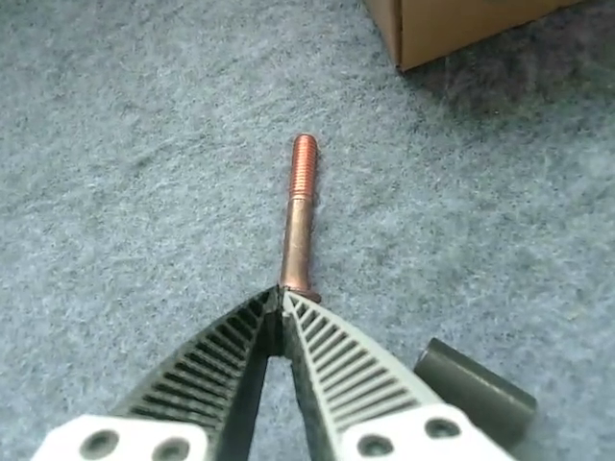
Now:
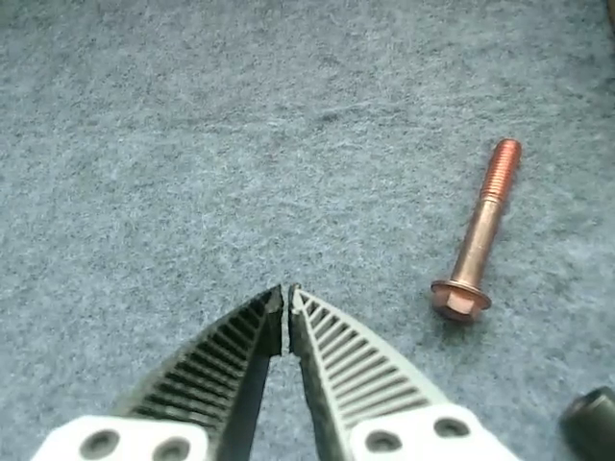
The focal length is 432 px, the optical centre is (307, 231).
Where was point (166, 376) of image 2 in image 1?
on the gripper
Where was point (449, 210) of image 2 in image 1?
[270, 218]
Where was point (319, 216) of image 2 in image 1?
[155, 263]
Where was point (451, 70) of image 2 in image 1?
[241, 85]
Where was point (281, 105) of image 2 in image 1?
[94, 164]
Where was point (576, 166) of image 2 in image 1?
[367, 142]
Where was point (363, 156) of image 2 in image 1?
[182, 190]
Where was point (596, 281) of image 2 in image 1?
[408, 242]
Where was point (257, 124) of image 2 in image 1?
[75, 190]
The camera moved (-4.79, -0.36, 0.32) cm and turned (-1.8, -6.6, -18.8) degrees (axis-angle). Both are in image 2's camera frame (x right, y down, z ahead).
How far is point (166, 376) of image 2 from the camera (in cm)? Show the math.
Same point in image 1: it moves with the camera, so can't triangulate
Estimated depth ≈ 9.1 cm
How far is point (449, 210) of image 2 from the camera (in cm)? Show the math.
Same point in image 1: (270, 218)
Lens distortion: small
Corrected for the turn = (270, 218) rotated by (1.8, 6.6, 18.8) degrees = (327, 202)
Disparity in x = 327 − 449 = -122 px
Pixels from centre = 327 − 307 = 20 px
Depth = (focal length × move right − pixels from centre × move ahead) ÷ disparity = (432 × (-4.79) − 20 × 0.32) ÷ (-122) = (-2069.28 − 6.4) ÷ (-122) = -2075.68 ÷ (-122) = 17.0 cm
